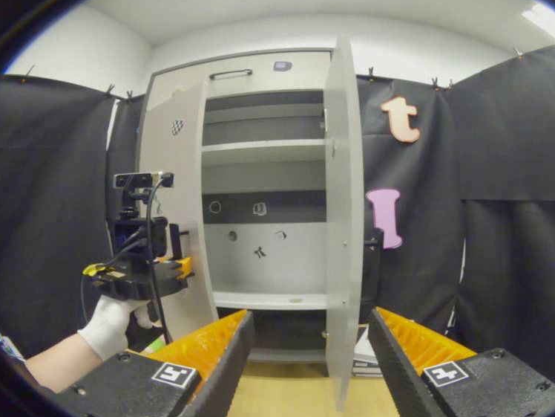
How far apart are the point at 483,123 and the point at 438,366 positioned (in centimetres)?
125.3

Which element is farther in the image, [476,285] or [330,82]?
[476,285]

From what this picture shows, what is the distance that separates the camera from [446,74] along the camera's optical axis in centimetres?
97.3

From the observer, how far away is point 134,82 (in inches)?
46.31

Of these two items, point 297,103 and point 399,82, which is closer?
point 297,103

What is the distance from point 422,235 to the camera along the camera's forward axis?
1019 mm

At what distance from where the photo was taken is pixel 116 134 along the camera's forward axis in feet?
3.312

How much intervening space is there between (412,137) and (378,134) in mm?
187

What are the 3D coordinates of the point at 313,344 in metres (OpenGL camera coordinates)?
(0.114, -0.545, -0.711)

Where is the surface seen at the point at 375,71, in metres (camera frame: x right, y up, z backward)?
(0.513, 0.882, -1.045)

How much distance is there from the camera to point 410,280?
103.8cm

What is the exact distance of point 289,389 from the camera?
58.1 cm

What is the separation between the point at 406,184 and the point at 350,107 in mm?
898

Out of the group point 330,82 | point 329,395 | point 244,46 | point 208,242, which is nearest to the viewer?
point 330,82

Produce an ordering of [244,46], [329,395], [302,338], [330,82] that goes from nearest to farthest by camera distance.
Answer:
[330,82]
[329,395]
[302,338]
[244,46]

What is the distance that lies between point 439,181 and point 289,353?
1113mm

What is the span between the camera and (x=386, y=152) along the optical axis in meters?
1.025

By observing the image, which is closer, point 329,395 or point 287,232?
point 329,395

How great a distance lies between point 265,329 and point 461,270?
3.567ft

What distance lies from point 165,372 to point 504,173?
120.4 centimetres

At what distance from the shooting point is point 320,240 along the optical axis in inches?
34.20

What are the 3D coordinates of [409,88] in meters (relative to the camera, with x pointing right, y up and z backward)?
(0.693, 0.770, -1.014)

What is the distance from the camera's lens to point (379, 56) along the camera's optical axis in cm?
104.0
